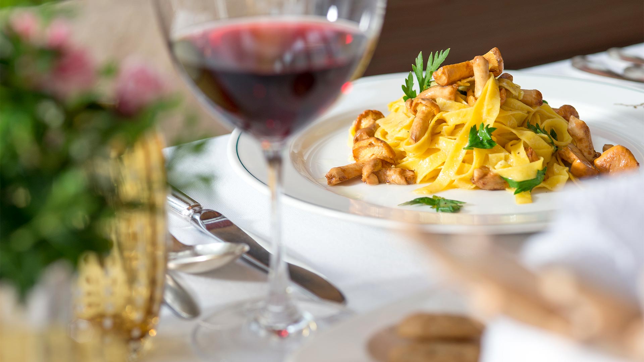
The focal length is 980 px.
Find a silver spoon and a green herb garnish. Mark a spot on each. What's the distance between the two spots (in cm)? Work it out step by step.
Silver spoon: pixel (203, 255), depth ≈ 53.1 cm
Green herb garnish: pixel (437, 203), depth ≈ 61.1 cm
Difference in the image plane ≈ 13.9 cm
Depth difference = 61.1 - 53.1 = 8.0 cm
Straight-line distance = √(difference in the image plane² + depth difference²) = √(13.9² + 8.0²) = 16.0 cm
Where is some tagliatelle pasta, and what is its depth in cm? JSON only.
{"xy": [475, 135], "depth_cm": 69.7}
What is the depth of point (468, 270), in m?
0.365
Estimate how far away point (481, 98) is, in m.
0.709
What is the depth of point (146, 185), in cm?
43.8
